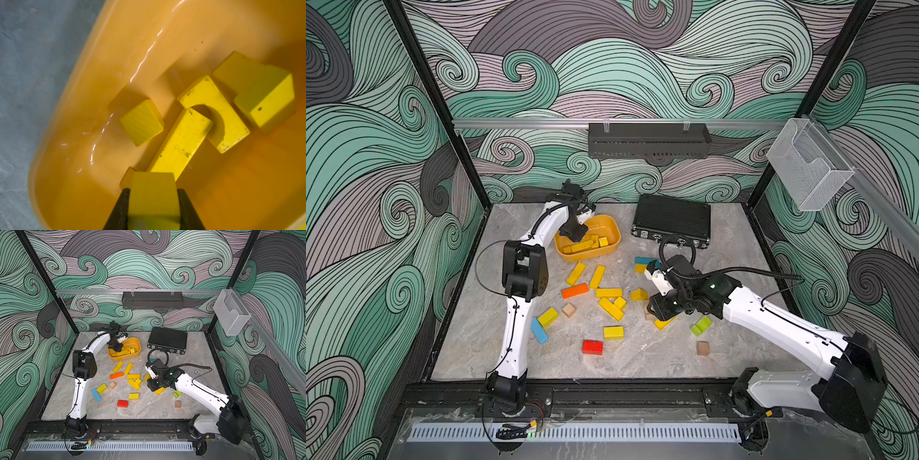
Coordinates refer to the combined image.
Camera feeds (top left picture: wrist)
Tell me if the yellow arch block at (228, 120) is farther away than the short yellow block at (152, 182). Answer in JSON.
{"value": true}
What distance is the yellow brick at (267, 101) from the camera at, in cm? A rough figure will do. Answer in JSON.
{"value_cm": 10}
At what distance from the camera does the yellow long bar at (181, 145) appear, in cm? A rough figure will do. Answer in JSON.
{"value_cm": 13}
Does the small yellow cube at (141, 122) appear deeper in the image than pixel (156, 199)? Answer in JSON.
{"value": true}
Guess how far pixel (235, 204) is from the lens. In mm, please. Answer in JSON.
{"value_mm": 119}
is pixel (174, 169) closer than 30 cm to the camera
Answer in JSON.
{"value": true}
